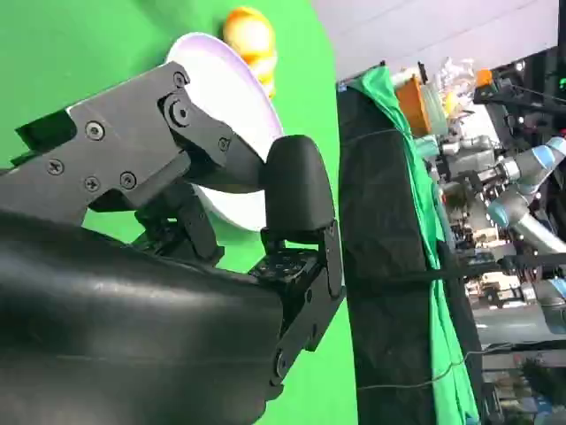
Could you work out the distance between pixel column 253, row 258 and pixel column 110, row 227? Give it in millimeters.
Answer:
About 146 mm apart.
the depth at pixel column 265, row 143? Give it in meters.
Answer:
Maybe 0.384 m.
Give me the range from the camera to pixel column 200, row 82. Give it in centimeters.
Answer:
Looks like 31.0 cm.
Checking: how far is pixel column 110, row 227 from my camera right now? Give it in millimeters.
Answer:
The depth is 213 mm.
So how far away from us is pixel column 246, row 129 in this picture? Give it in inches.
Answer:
Somewhere near 14.4 in.
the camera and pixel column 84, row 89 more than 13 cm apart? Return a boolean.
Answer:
true
